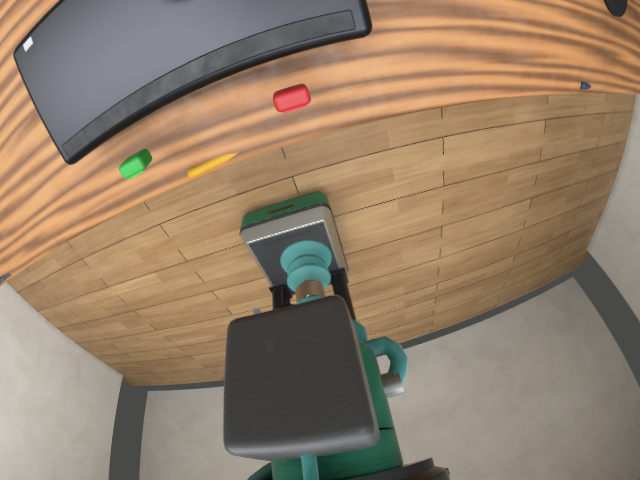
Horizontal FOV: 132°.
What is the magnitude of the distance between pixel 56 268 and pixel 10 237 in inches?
63.24

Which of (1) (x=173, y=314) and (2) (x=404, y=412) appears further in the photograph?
(2) (x=404, y=412)

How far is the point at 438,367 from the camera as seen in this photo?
2.731m

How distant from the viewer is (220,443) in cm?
260.5

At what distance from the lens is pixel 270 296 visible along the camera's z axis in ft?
6.643

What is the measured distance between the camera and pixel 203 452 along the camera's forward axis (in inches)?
99.55

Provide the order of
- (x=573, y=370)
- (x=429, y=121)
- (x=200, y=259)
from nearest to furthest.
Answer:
1. (x=429, y=121)
2. (x=200, y=259)
3. (x=573, y=370)

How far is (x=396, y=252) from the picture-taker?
189.0cm

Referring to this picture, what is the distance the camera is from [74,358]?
2.195 meters

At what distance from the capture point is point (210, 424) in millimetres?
2812

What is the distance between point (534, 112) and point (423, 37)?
152.3 centimetres

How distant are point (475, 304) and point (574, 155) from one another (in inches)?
71.22

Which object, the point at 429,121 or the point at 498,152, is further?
the point at 498,152

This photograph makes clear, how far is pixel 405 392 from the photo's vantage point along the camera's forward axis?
264.1 cm

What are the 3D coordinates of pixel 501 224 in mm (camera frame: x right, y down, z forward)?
(1424, -122, 1863)

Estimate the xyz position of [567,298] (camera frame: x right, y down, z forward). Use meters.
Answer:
(3.350, 0.792, 2.658)

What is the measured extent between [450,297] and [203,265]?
7.092 ft

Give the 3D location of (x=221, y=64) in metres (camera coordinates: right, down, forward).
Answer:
(-0.128, -0.229, 0.297)

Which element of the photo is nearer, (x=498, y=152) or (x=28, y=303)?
(x=498, y=152)

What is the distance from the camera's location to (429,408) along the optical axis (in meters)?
2.427

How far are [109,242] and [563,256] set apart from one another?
4366 millimetres

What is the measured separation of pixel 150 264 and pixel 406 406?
2.781 metres

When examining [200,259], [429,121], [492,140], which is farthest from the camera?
[200,259]
